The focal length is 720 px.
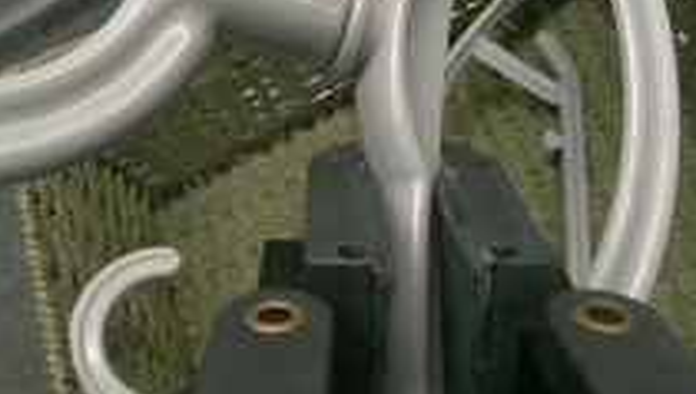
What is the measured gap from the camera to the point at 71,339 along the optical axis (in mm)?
225

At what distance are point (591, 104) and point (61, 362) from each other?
0.249m

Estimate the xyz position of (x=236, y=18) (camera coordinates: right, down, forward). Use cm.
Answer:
(-1.3, -2.0, 8.0)

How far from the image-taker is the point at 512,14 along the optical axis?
14.30 inches

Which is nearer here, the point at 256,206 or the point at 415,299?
the point at 415,299

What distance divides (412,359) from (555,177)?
25.3 cm

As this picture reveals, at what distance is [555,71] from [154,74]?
0.287 meters

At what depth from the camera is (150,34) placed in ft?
0.258

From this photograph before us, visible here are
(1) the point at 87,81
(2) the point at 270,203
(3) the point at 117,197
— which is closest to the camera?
(1) the point at 87,81

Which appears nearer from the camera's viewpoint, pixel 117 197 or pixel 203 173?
pixel 117 197

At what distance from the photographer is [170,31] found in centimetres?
7.9

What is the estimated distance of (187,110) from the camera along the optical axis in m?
0.336

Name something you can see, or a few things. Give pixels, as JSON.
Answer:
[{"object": "grey hanger", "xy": [419, 64]}]

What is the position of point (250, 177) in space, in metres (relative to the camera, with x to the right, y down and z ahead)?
(-0.050, -0.010, 0.365)

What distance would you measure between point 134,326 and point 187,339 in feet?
0.181

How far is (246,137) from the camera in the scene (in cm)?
36.8

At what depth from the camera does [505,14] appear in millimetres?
364

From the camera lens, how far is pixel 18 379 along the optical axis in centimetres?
104.6
